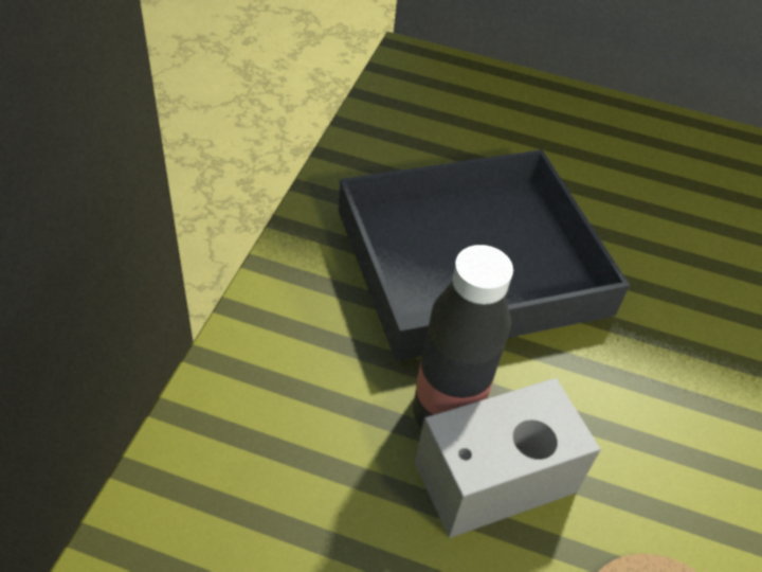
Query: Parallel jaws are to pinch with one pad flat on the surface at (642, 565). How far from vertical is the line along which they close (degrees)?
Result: 0
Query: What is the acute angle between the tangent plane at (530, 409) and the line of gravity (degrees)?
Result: 90
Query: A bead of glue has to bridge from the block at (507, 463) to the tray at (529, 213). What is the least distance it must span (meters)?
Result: 0.070
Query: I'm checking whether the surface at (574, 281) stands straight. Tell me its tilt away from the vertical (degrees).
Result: 90
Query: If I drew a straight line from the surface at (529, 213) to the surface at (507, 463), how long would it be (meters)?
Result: 0.264
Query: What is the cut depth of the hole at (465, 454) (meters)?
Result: 0.007
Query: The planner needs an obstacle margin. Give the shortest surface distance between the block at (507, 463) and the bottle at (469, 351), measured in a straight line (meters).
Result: 0.006
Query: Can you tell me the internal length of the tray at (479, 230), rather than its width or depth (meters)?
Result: 0.164
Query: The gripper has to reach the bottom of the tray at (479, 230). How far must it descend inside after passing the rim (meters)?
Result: 0.031
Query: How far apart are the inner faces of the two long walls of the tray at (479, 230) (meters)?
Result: 0.143
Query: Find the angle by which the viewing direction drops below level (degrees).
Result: 49
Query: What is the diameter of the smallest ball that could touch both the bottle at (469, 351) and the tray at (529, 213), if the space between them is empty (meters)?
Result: 0.022
